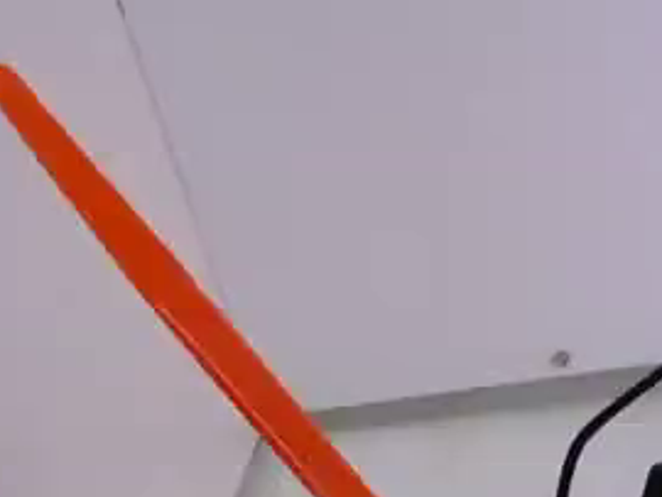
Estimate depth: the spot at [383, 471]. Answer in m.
Approximately 0.90 m

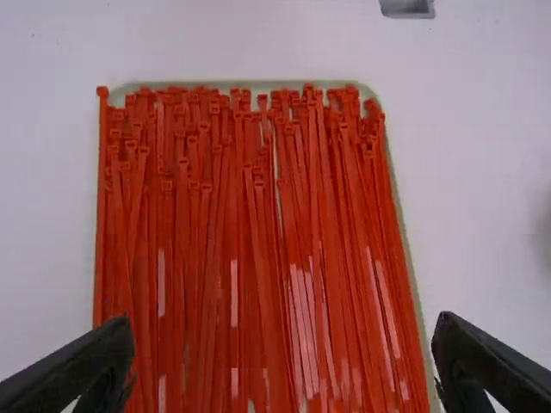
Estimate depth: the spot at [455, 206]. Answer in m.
Approximately 0.33 m

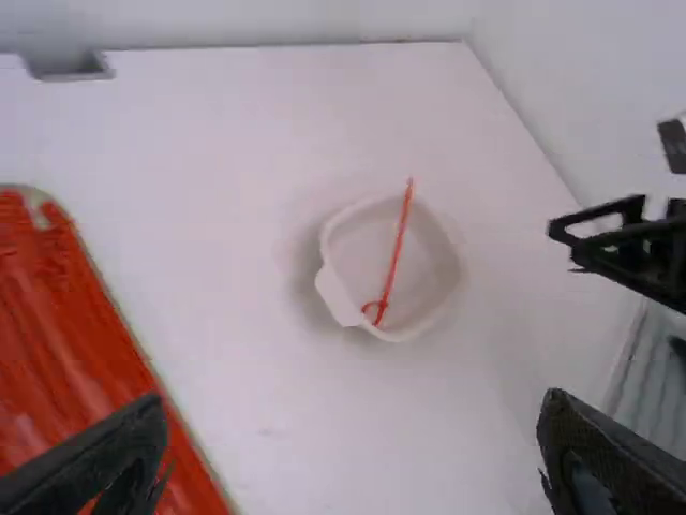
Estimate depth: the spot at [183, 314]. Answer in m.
Approximately 0.34 m

